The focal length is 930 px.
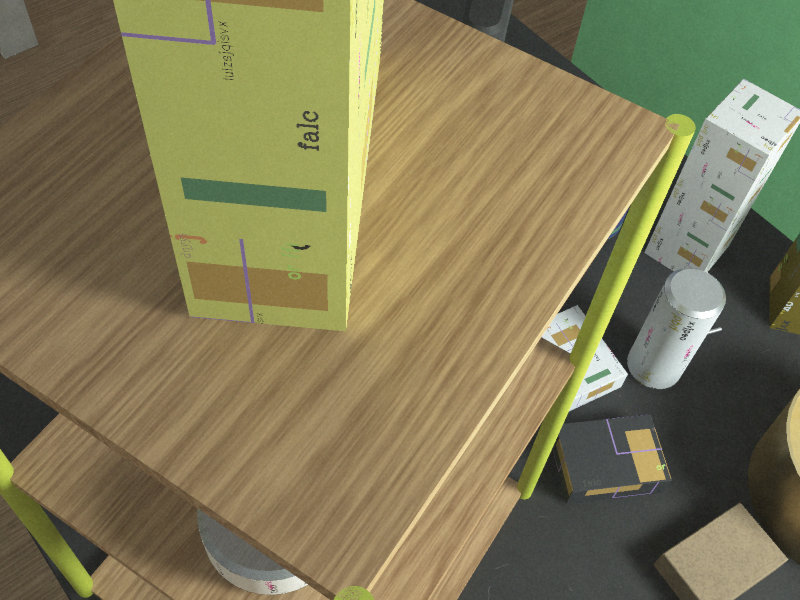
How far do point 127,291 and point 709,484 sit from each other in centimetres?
63.4

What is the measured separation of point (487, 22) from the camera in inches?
24.78

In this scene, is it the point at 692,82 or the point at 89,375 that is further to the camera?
the point at 692,82

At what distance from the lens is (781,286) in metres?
0.94

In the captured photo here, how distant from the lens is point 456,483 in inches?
22.98

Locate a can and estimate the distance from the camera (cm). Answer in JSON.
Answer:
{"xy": [675, 327], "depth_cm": 81.2}

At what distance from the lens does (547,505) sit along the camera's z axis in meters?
0.83

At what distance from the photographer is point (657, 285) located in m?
0.97

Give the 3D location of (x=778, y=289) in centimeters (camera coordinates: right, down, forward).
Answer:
(38.3, -1.1, 94.5)

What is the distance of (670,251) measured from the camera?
96.5 centimetres

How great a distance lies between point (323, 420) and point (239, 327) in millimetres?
54

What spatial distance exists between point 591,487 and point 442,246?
0.47 m

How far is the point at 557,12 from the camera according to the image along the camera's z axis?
90.44 inches

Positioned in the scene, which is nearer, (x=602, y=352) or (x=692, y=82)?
(x=602, y=352)

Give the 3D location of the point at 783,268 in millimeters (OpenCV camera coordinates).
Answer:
(388, -32, 944)

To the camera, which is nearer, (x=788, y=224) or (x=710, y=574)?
(x=710, y=574)

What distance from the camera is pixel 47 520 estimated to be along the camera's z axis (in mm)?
639

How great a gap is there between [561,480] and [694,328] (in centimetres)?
17.8
